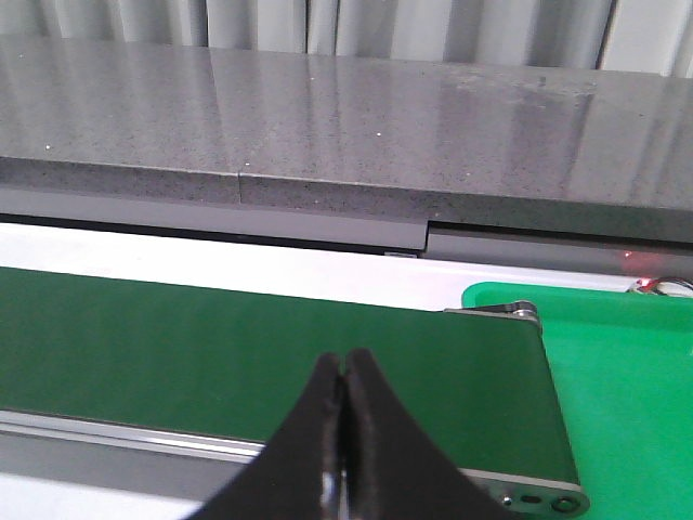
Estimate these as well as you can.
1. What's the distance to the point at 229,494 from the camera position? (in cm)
The depth is 6.6 cm.
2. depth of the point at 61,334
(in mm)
411 mm from the camera.
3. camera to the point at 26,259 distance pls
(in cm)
It's 62.4 cm away.
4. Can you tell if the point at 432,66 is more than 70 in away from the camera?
No.
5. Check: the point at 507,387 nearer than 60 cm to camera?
Yes.
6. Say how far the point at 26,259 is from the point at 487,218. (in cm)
That's roughly 53.3 cm.
